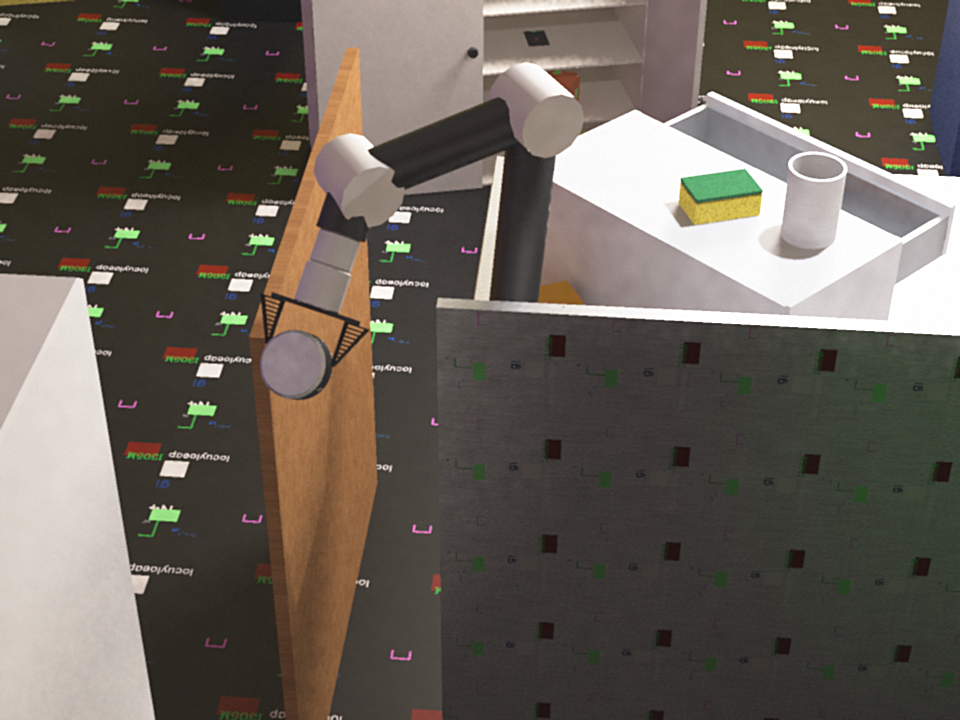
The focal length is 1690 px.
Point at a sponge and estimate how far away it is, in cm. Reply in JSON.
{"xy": [720, 196], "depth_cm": 227.7}
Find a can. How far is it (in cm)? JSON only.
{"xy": [296, 365], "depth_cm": 206.4}
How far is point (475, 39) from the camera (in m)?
4.012
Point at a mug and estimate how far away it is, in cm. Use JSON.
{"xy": [813, 200], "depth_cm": 220.4}
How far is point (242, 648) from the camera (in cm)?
298.3
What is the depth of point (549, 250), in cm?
246.0
